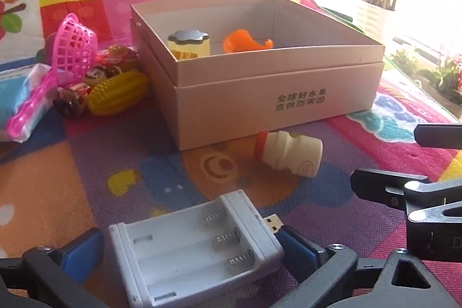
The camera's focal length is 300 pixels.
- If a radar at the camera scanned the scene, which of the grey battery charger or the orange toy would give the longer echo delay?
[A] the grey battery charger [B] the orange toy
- [B]
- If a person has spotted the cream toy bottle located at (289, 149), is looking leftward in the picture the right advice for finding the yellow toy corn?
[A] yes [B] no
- [A]
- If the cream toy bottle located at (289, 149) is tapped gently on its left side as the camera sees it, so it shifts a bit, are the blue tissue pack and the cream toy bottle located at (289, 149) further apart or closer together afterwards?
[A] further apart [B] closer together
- [A]
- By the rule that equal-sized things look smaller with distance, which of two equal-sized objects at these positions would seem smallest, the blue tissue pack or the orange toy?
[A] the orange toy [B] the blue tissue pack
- [A]
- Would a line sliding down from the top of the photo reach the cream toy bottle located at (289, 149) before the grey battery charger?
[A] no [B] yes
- [B]
